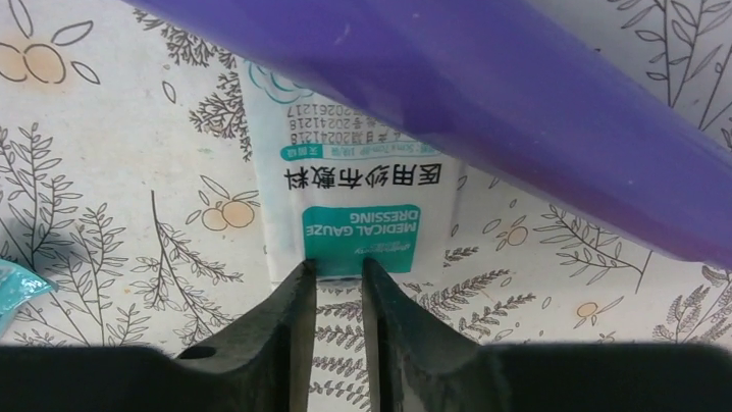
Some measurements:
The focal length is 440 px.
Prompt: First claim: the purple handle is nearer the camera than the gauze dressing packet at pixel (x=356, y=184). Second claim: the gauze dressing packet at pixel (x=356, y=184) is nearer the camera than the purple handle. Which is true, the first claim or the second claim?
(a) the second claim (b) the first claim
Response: b

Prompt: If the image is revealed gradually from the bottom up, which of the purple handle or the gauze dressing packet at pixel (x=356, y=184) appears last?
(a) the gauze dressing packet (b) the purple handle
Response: b

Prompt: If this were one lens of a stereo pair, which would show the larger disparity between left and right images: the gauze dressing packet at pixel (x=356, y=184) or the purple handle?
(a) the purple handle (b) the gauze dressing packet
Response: a

